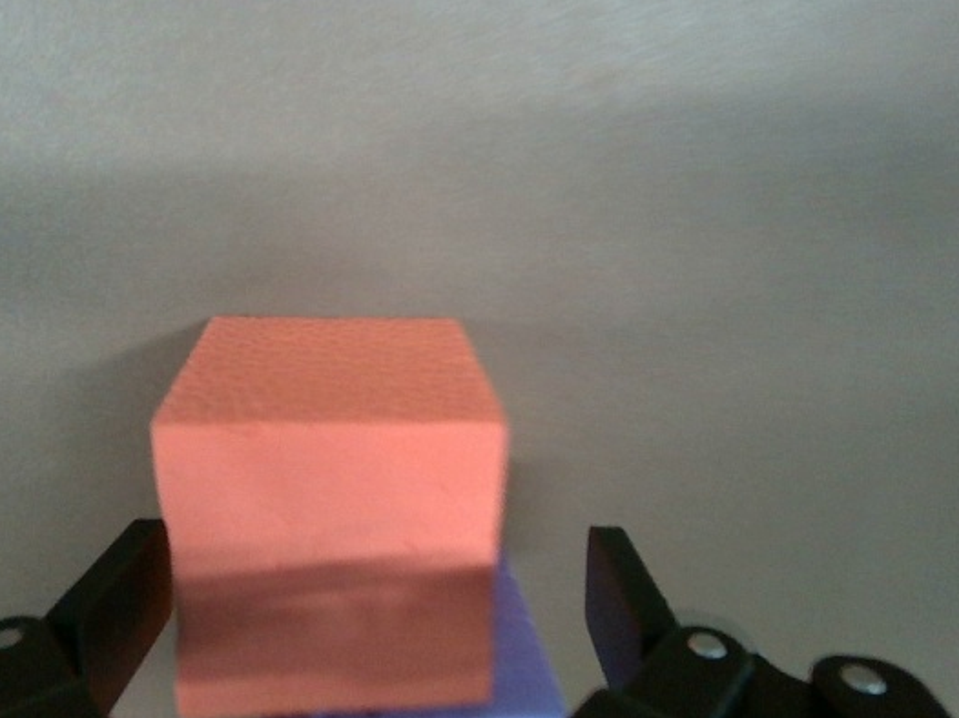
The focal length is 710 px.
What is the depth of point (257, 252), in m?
0.165
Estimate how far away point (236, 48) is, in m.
0.153
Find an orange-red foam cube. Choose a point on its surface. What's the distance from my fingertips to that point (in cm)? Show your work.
Where the fingertips would meet: pixel (380, 562), depth ≈ 16.4 cm
Orange-red foam cube: pixel (325, 505), depth ≈ 11.9 cm
Ahead = object depth − fingertip depth = 11.9 − 16.4 = -4.5 cm
Right of the fingertips ≈ -0.6 cm
Down from the fingertips ≈ -2.7 cm
Distance = √(ahead² + right² + down²) = √((-4.5)² + (-0.6)² + (-2.7)²) = 5.3 cm
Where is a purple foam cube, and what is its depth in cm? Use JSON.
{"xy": [524, 660], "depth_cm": 14.9}
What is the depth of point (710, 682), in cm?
9.7
